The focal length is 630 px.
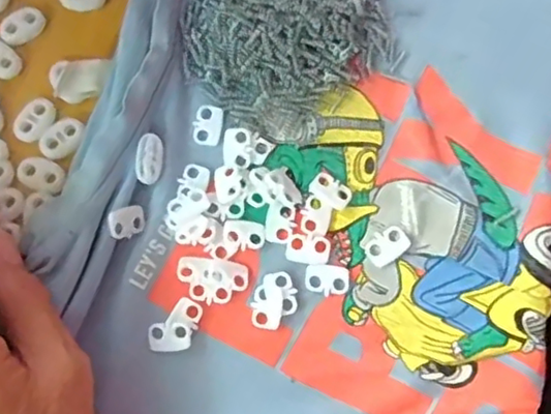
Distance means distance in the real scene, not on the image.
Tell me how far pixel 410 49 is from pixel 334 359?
14.9cm

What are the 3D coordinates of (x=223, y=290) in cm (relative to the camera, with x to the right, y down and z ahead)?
(-2.3, 3.6, 27.5)

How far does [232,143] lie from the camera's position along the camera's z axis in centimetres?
28.9

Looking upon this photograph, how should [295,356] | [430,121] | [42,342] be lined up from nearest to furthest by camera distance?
[42,342] → [295,356] → [430,121]

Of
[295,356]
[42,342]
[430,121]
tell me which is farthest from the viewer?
[430,121]

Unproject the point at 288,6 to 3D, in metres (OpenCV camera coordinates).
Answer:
(0.006, -0.092, 0.292)

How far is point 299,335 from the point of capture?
0.275m

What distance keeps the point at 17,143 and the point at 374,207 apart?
0.549 ft

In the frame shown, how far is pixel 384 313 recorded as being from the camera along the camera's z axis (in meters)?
0.282

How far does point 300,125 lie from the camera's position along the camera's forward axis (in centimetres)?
29.8

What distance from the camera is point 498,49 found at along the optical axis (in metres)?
0.313

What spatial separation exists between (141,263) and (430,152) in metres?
0.140

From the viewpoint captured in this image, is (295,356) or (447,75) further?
(447,75)

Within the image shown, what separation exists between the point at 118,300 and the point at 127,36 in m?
0.120

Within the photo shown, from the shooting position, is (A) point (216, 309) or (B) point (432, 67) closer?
(A) point (216, 309)

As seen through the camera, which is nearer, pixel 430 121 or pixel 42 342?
pixel 42 342

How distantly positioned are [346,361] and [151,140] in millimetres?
128

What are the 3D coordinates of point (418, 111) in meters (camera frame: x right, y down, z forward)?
(0.065, -0.044, 0.301)

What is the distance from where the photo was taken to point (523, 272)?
0.289 m

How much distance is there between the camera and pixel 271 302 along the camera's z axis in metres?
0.276

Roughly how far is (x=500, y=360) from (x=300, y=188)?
111mm

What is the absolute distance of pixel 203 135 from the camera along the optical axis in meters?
0.291

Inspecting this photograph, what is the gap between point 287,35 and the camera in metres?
0.291
